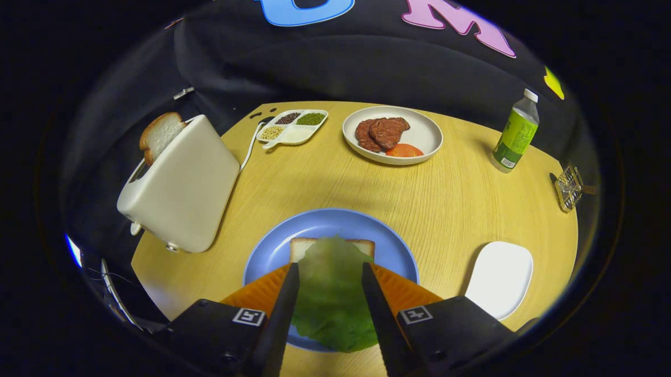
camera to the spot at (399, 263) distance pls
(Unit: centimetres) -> Maybe 17.8 centimetres.
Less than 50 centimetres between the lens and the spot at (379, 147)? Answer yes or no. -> yes
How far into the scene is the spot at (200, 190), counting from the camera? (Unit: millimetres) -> 216 millimetres or so.
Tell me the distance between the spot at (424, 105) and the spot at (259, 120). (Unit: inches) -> Best guess: 19.7 inches.
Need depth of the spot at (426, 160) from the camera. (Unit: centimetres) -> Estimated at 30.4 centimetres.
